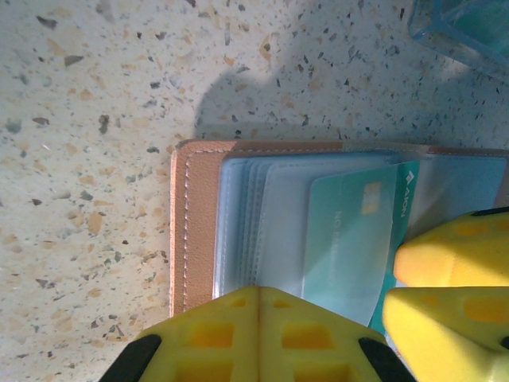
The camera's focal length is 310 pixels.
What is the depth gap between the gripper fingertips and the brown cover seen at [196, 159], along the approach direction only? Answer in metres.
=> 0.009m.
what's the side-to-side gap from the fingers to the brown cover seen at [196, 159]
Answer in metres.
=> 0.017m left.
gripper pushed 0.04m where it points... still short of the teal credit card seen at [348, 255]?
=> No.
Quick one: is the teal credit card seen at [348, 255] leftward of the tool tip?
=> No.
